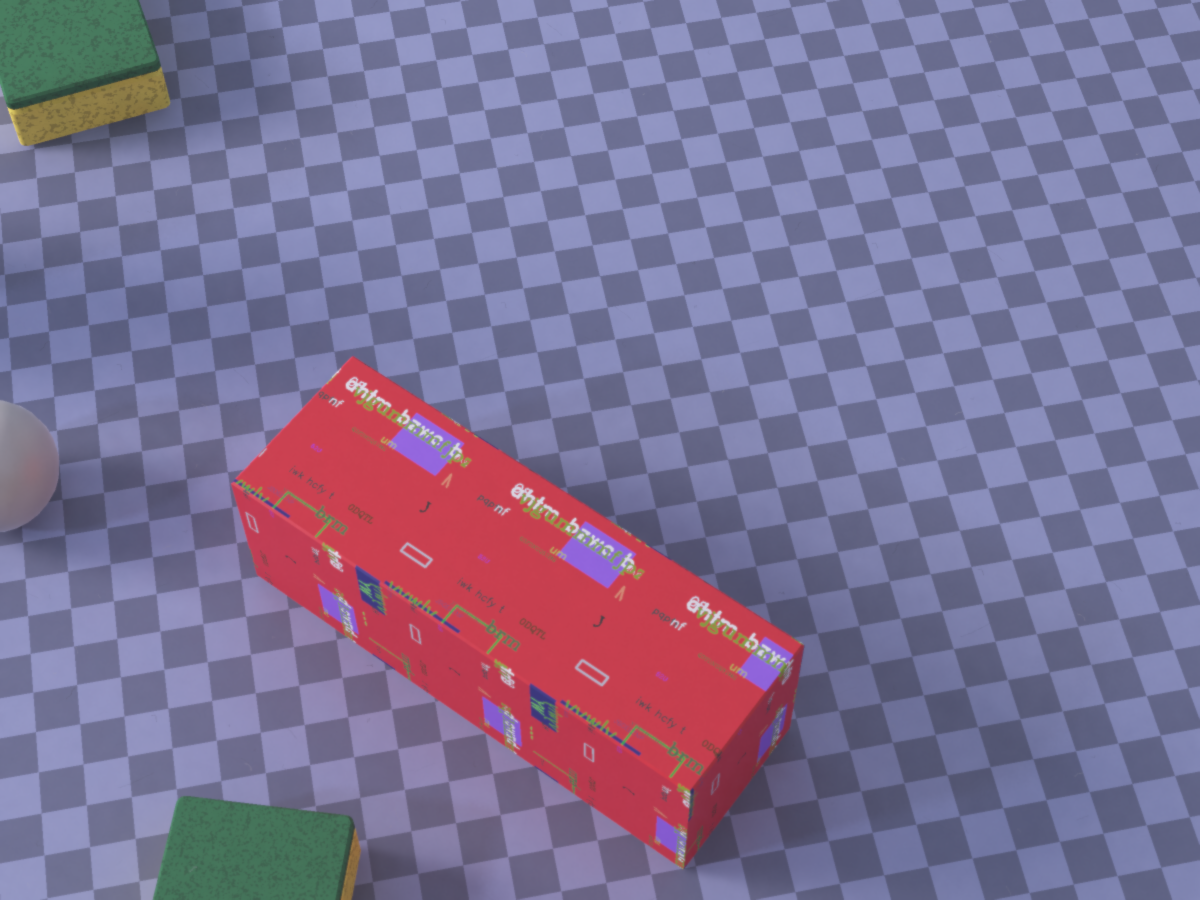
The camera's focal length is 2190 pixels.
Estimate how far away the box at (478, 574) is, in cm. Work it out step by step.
Real span: about 20.0 cm
Opposite edges: (278, 435), (759, 768)
Span in pixels = sqrt((759 - 278)^2 + (768 - 435)^2) = 585 px
Depth = focal length * real span / span in pixels = 2190 * 20.0 / 585 = 74.9 cm
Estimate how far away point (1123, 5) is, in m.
0.947
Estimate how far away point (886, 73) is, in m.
0.927
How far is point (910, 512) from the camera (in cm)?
81.6
